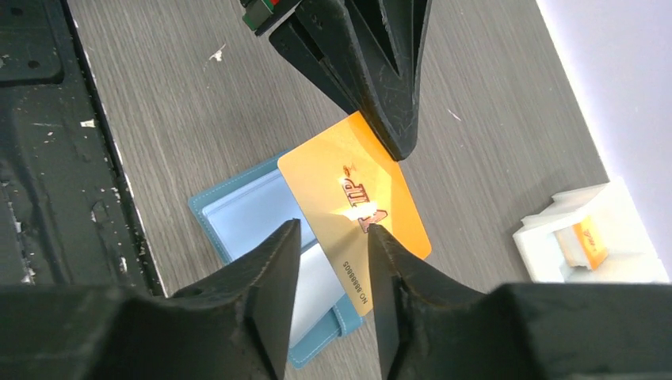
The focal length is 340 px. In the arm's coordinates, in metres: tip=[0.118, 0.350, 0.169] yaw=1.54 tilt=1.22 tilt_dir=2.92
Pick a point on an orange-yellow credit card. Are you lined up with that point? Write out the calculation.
Orange-yellow credit card: pixel (357, 186)
Where the gripper would land, going straight down: (330, 229)
Offset right in the image ~ 0.009 m
Offset up in the image ~ 0.019 m
Image right, in the arm's axes = (cos(yaw), sin(yaw)) = (cos(1.54), sin(1.54)) = (0.031, 1.000)
Image up, in the arm's axes = (-sin(yaw), cos(yaw)) = (-1.000, 0.031)
Move = offset right * image right + offset up * image up = 0.009 * (0.031, 1.000) + 0.019 * (-1.000, 0.031) = (-0.019, 0.010) m
Target = tip + move = (0.118, 0.350) + (-0.019, 0.010) = (0.099, 0.360) m
Distance to move = sqrt((-0.019)**2 + 0.010**2) = 0.021 m
Lined up (within 0.02 m)? 0.021 >= 0.02, so no
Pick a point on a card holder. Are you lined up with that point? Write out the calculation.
Card holder: pixel (238, 209)
Where the gripper would land, going straight down: (330, 229)
Offset right in the image ~ -0.015 m
Offset up in the image ~ 0.039 m
Image right, in the arm's axes = (cos(yaw), sin(yaw)) = (cos(1.54), sin(1.54)) = (0.031, 1.000)
Image up, in the arm's axes = (-sin(yaw), cos(yaw)) = (-1.000, 0.031)
Move = offset right * image right + offset up * image up = -0.015 * (0.031, 1.000) + 0.039 * (-1.000, 0.031) = (-0.039, -0.014) m
Target = tip + move = (0.118, 0.350) + (-0.039, -0.014) = (0.079, 0.336) m
Distance to move = sqrt((-0.039)**2 + (-0.014)**2) = 0.041 m
Lined up (within 0.02 m)? 0.041 >= 0.02, so no
